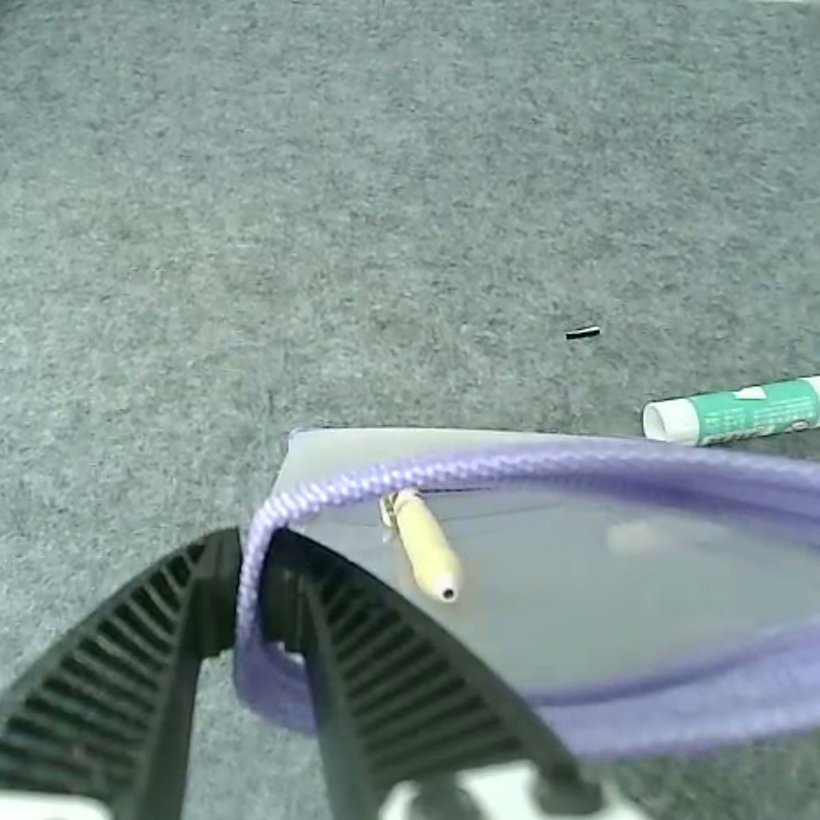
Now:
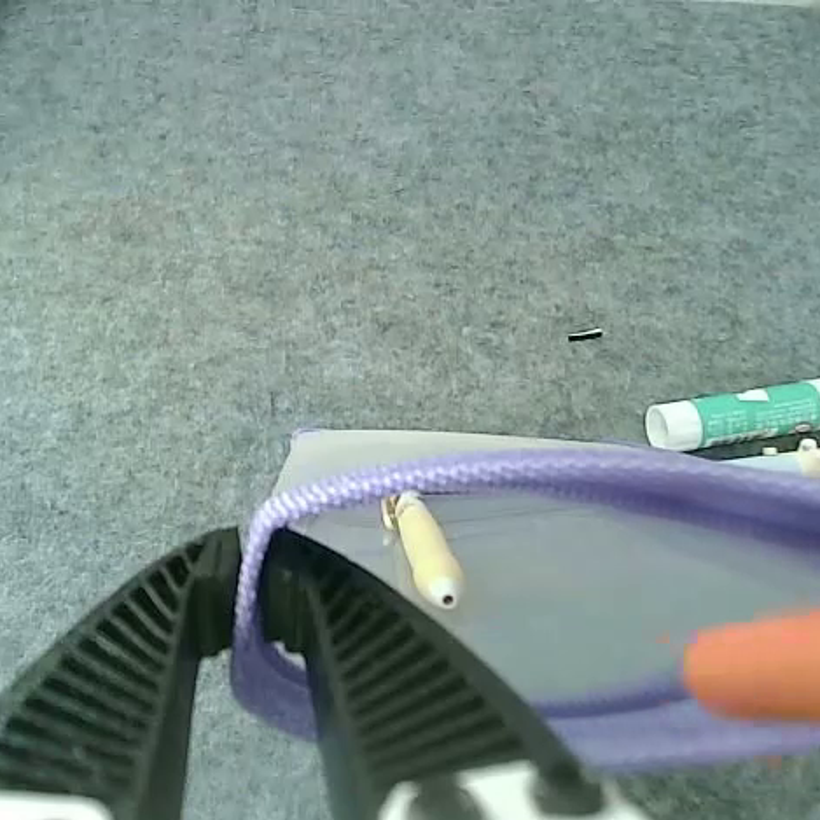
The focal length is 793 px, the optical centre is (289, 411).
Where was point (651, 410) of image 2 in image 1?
[648, 407]
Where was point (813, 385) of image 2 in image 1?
[810, 383]
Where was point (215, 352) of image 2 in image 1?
[214, 350]
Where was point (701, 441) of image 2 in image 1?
[699, 439]
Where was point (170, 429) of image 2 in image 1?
[169, 427]
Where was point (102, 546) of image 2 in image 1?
[101, 544]
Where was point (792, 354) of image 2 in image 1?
[790, 351]
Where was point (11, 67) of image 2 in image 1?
[9, 64]
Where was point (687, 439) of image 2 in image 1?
[685, 437]
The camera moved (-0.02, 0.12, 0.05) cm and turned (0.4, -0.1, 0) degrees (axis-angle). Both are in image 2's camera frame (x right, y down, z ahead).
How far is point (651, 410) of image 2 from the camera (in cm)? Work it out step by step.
Same point in image 1: (648, 407)
Lens distortion: small
With the camera's turn undone = (648, 407) rotated by (-0.4, 0.1, 0) degrees = (650, 413)
Disparity in y = 413 - 410 = 3 px, too small to triangulate
Estimated depth ≈ 28.3 cm
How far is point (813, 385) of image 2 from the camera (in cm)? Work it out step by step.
Same point in image 1: (810, 383)
Lens distortion: small
With the camera's turn undone = (810, 383) rotated by (-0.4, 0.1, 0) degrees = (812, 389)
Disparity in y = 389 - 385 = 4 px, too small to triangulate
Estimated depth ≈ 28.6 cm
